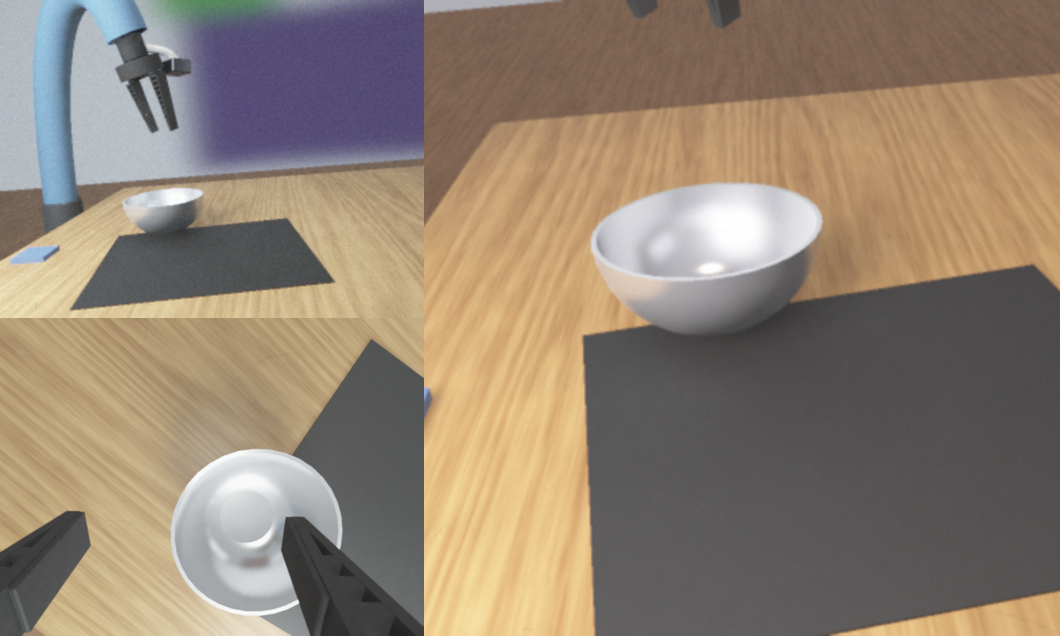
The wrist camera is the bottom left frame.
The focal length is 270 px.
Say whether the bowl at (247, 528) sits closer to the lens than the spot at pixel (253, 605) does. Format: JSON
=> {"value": false}
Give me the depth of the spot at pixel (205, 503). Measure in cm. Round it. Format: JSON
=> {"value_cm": 25}
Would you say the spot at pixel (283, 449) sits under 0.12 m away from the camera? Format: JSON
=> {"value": false}
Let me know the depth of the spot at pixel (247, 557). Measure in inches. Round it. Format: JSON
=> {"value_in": 10}
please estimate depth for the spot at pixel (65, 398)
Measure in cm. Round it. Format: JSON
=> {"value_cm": 25}
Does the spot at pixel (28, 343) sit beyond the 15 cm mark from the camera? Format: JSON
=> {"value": true}
